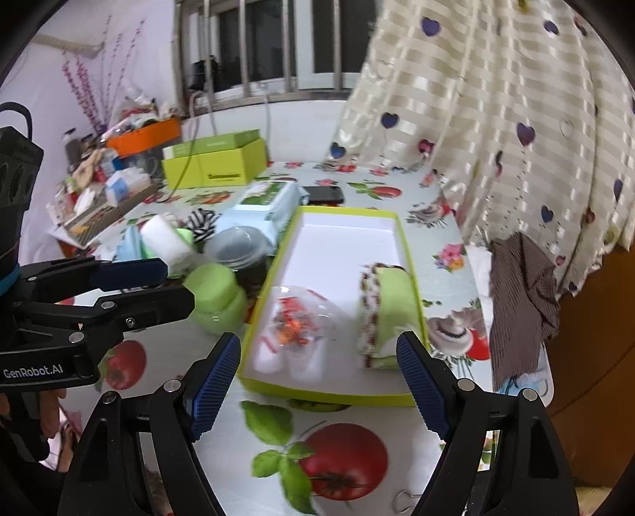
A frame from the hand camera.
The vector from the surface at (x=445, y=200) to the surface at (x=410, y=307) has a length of 0.270 meters.
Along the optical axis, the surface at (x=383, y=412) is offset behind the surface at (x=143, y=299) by 0.078 meters.
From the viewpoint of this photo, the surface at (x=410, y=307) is 0.211 meters away.
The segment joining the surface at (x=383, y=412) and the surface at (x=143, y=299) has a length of 0.190 meters.
